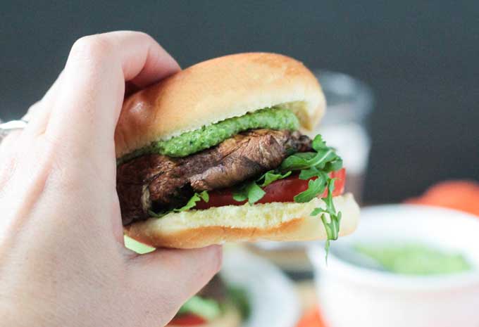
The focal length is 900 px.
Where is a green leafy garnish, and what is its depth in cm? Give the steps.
Location: (332, 214)
Opposite edges: (327, 257), (329, 178)
Span in the image = sqrt((329 - 327)^2 + (257 - 178)^2) = 79 px
Actual span: about 2.9 cm
Depth = focal length * actual span / span in the image = 900 * 2.9 / 79 = 33.0 cm
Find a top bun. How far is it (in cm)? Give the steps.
Location: (218, 98)
Opposite edges: (119, 119), (313, 77)
Span in the image = sqrt((313 - 119)^2 + (119 - 77)^2) = 198 px
Actual span: about 7.7 cm
Depth = focal length * actual span / span in the image = 900 * 7.7 / 198 = 35.0 cm
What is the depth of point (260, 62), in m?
0.355
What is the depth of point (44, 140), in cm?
30.3
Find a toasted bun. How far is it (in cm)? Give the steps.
Location: (244, 223)
Opposite edges: (127, 233), (358, 214)
Span in the image = sqrt((358 - 127)^2 + (233 - 214)^2) = 232 px
Actual span: about 8.7 cm
Depth = focal length * actual span / span in the image = 900 * 8.7 / 232 = 33.7 cm
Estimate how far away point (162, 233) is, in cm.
34.6
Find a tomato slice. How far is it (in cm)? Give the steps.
Location: (274, 192)
Opposite edges: (196, 203), (344, 181)
Span in the image = sqrt((344 - 196)^2 + (203 - 181)^2) = 150 px
Actual span: about 5.7 cm
Depth = focal length * actual span / span in the image = 900 * 5.7 / 150 = 34.2 cm
